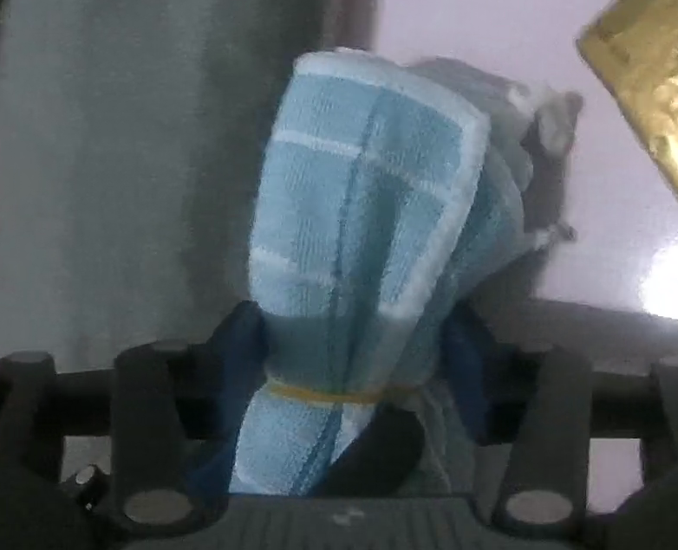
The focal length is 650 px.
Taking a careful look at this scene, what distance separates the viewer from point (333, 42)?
195 mm

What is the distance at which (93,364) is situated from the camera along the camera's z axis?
0.693ft

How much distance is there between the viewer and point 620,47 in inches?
4.90

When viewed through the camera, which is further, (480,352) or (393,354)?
(393,354)

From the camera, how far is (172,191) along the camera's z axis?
0.194 m

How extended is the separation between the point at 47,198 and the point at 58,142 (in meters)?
0.020

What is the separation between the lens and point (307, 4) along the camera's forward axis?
0.187 metres

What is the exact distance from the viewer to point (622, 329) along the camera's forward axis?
5.98 inches

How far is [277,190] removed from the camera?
12.9 centimetres

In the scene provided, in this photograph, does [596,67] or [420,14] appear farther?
[420,14]

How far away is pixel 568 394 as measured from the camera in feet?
0.272

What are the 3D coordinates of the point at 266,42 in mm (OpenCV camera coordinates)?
(-22, -70, 187)

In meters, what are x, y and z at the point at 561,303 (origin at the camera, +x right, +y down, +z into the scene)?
(0.058, 0.009, 0.163)

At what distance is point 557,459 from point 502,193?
2.78 inches

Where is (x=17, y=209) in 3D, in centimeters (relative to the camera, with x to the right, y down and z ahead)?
(-12.1, -2.1, 22.2)

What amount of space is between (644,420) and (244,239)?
0.460 feet

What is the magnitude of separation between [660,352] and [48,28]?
21.9 cm

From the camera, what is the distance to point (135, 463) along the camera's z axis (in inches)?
2.69

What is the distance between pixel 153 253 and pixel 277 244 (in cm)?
8.4

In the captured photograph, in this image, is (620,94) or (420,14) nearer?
(620,94)

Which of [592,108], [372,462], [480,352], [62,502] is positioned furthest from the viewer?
[592,108]

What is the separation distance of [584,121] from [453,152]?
5.8 centimetres

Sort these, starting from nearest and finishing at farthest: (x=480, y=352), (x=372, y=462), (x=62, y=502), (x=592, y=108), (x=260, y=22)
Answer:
(x=62, y=502), (x=480, y=352), (x=372, y=462), (x=592, y=108), (x=260, y=22)
